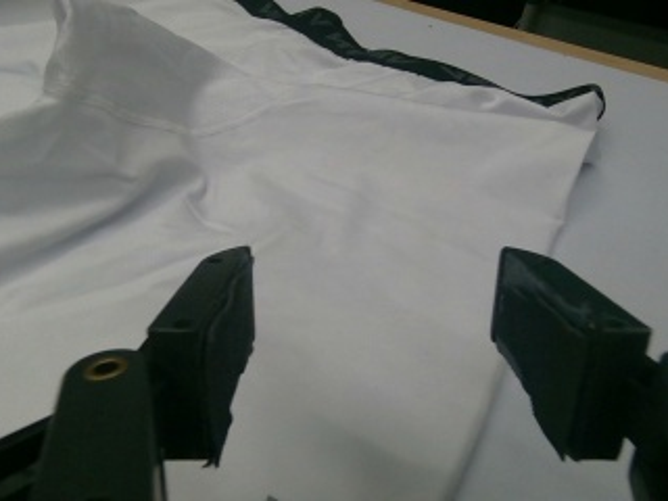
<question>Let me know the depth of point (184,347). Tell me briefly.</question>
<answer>2.7 inches from the camera.</answer>
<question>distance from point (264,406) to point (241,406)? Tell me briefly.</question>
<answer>Roughly 0.3 inches.</answer>
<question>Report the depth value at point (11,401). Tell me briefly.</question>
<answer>The camera is 5.3 inches from point (11,401).</answer>
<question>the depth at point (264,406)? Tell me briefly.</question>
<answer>5.5 inches, roughly.</answer>
